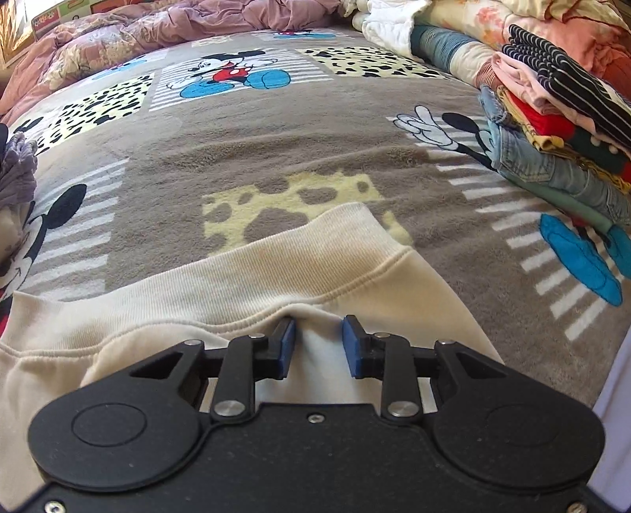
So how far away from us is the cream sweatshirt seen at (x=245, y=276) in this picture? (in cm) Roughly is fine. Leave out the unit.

16

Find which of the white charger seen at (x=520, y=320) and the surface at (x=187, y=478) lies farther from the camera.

not found

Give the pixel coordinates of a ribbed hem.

(x=299, y=252)

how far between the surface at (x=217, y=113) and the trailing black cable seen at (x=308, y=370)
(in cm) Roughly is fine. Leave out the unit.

not in the image

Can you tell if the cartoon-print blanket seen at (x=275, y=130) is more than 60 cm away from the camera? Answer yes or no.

no

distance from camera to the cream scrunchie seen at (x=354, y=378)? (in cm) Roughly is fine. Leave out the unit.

no cream scrunchie in view

